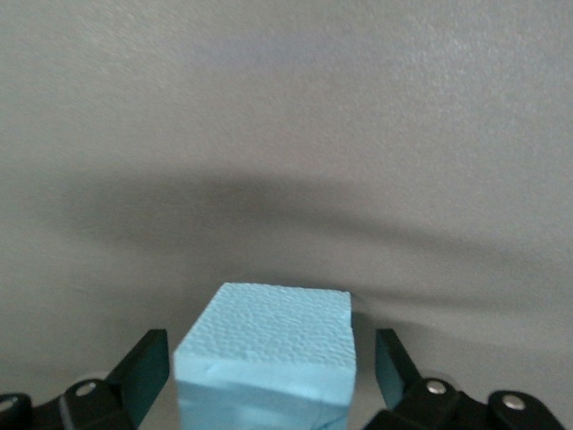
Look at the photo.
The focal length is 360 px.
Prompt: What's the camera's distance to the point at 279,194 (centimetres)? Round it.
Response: It's roughly 16 cm from the lens.

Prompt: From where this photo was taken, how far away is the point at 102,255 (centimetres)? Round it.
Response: About 17 cm from the camera.

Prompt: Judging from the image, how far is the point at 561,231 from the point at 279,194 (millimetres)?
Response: 121 mm or so.

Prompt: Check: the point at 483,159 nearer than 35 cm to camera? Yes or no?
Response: Yes

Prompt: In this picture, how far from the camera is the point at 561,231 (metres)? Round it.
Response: Maybe 0.15 m.

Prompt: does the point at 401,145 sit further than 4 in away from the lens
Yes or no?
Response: Yes

